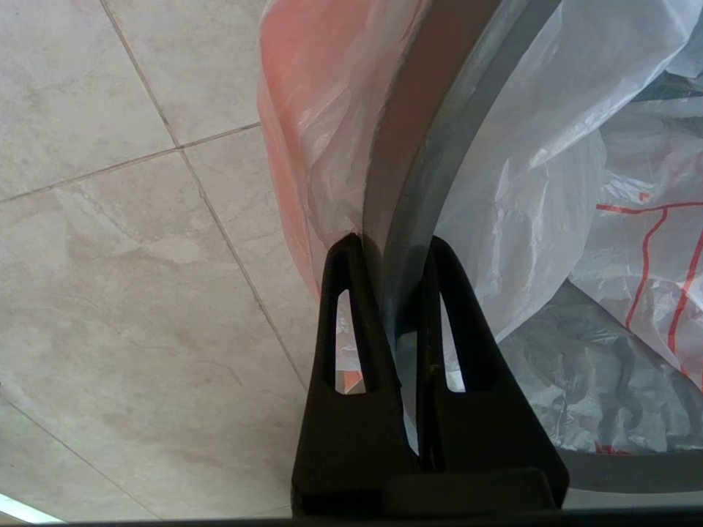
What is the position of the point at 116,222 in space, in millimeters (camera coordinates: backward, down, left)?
(-397, -35, 198)

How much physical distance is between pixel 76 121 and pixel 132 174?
0.052 metres

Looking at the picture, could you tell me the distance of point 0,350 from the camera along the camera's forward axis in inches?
18.63

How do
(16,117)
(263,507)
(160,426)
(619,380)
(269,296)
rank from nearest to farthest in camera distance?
(619,380), (16,117), (269,296), (160,426), (263,507)

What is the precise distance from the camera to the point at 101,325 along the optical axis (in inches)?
18.41

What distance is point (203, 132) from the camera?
1.164 feet

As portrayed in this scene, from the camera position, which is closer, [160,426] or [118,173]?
[118,173]

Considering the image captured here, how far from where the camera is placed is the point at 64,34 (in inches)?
12.02

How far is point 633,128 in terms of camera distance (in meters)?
0.207

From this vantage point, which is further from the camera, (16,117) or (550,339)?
(16,117)

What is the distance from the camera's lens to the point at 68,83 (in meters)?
0.323

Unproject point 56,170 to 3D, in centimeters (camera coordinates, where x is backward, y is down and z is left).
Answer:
(-36.2, -7.2, 22.8)

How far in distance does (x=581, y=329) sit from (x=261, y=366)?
38.9 centimetres

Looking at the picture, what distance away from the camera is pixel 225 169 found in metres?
0.377

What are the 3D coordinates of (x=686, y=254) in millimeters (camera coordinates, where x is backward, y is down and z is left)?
(-207, -4, -147)

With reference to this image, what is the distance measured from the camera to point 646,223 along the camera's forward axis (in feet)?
0.695

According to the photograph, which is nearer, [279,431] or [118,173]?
[118,173]

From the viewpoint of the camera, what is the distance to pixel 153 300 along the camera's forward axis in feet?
1.493

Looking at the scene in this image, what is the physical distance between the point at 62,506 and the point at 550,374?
0.745 m

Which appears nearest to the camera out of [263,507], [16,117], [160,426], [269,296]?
[16,117]

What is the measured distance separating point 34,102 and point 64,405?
359mm

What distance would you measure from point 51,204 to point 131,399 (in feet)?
0.850
